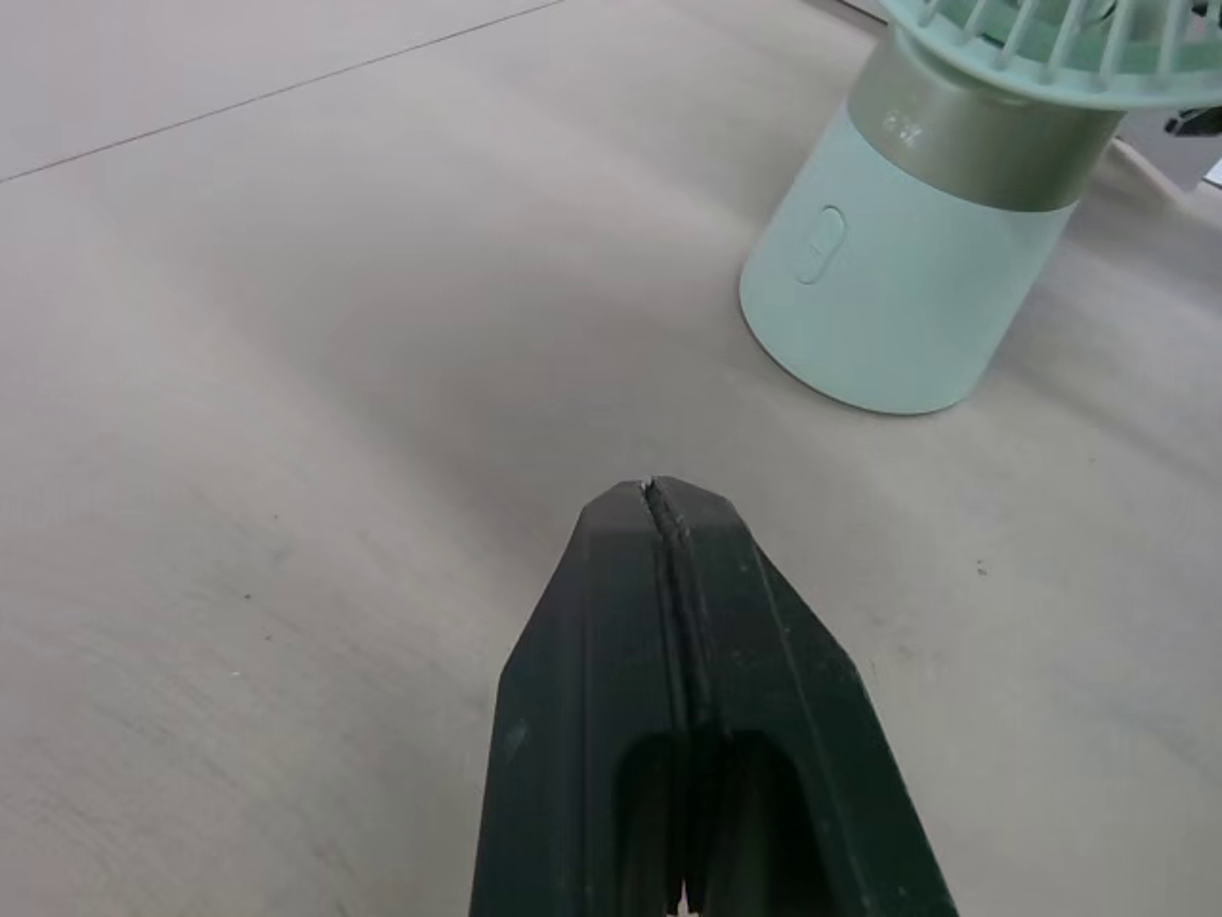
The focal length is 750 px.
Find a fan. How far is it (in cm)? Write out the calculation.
Position in the image: (888, 276)
Endpoints: (867, 65), (1060, 233)
Size in pixels = √((1060 − 867)² + (233 − 65)²) = 256 px
Actual size ≈ 6.6 cm
Depth = focal length × actual size / size in pixels = 750 × 6.6 / 256 = 19.3 cm
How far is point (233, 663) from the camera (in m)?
0.142
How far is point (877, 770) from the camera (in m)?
0.057
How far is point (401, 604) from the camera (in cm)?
15.5
